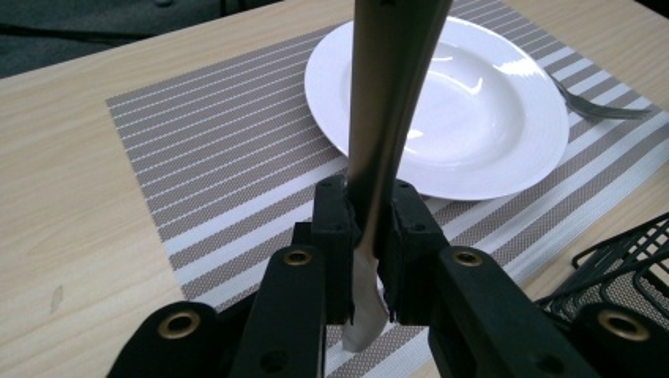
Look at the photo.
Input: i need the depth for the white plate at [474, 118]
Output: 11.7 inches
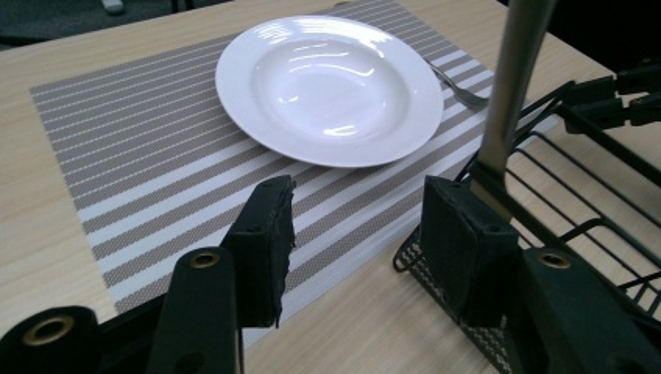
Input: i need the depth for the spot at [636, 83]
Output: 11.6 inches
